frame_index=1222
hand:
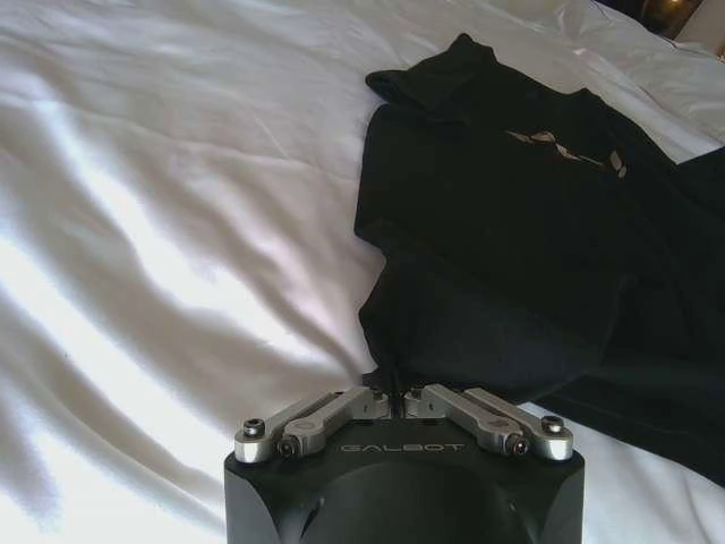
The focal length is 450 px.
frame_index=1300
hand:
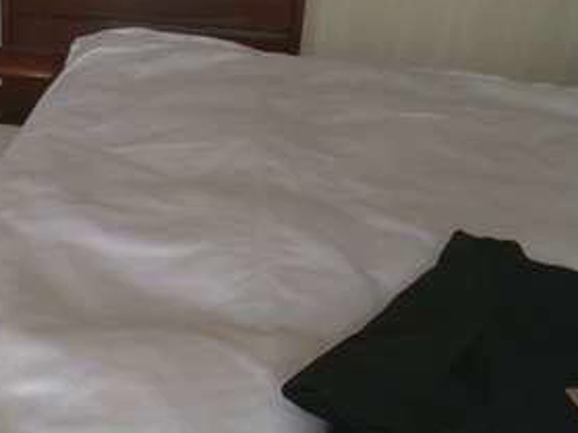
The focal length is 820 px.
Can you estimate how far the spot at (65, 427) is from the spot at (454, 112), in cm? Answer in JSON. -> {"value_cm": 97.5}
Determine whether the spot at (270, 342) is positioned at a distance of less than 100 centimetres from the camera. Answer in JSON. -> {"value": true}
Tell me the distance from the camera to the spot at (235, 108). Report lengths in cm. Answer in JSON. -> {"value_cm": 112.3}
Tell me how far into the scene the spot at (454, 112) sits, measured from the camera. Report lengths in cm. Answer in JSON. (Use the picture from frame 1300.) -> {"value_cm": 128.3}
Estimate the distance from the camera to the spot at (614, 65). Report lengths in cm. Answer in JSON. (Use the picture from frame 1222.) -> {"value_cm": 117.8}
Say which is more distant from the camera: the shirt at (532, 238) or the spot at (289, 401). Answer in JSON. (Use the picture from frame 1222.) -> {"value": "shirt at (532, 238)"}
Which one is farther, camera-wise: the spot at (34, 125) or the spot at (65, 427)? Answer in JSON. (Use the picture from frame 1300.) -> {"value": "spot at (34, 125)"}
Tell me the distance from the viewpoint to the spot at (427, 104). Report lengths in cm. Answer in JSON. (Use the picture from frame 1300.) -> {"value_cm": 130.7}
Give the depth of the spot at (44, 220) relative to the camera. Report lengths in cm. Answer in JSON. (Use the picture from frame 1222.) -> {"value_cm": 20.8}
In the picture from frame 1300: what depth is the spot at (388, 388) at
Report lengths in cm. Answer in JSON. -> {"value_cm": 47.1}
